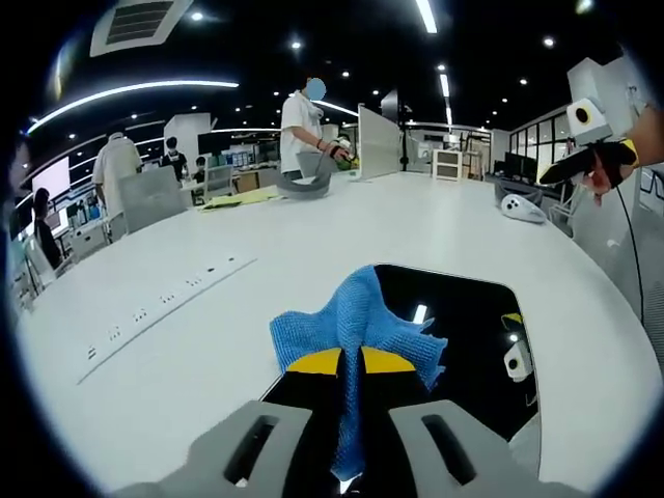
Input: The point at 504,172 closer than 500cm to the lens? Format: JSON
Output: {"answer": true}
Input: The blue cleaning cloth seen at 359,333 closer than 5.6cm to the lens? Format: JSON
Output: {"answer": false}
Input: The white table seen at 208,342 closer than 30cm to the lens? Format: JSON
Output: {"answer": true}
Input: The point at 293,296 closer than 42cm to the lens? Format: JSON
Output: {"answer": true}
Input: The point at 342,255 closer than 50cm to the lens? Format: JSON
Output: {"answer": true}
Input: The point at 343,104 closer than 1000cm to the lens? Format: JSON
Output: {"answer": true}
